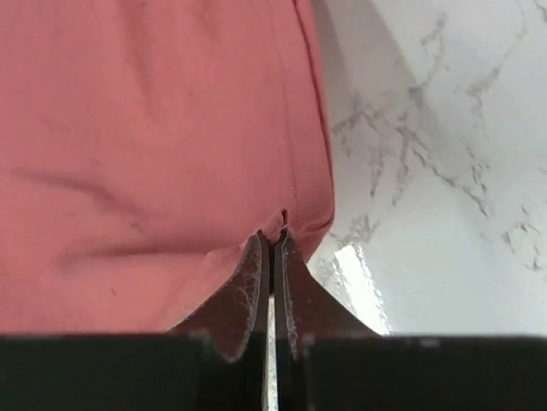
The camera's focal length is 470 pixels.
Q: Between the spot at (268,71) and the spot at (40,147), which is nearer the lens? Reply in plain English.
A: Of the spot at (268,71) and the spot at (40,147), the one nearer the lens is the spot at (268,71).
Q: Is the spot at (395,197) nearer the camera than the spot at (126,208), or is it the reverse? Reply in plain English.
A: Comparing the spot at (395,197) with the spot at (126,208), the nearer to the camera is the spot at (395,197).
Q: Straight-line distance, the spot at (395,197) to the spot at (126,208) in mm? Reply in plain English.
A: From the spot at (395,197) to the spot at (126,208) it is 180 millimeters.
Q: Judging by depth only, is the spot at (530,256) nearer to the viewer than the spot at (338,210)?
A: Yes
